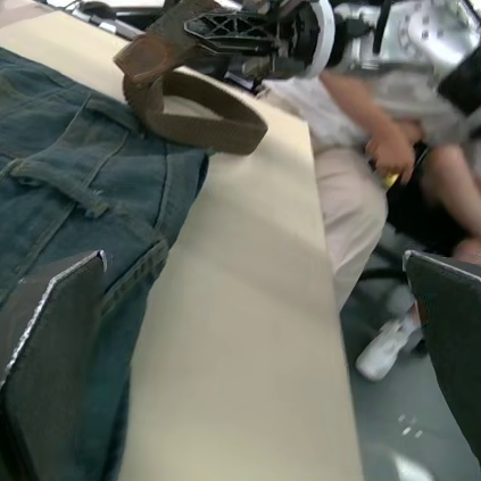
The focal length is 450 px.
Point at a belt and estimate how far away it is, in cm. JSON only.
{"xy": [150, 57], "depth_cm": 35.1}
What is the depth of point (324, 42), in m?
0.365
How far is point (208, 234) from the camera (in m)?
0.343
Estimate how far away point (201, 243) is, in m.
0.330
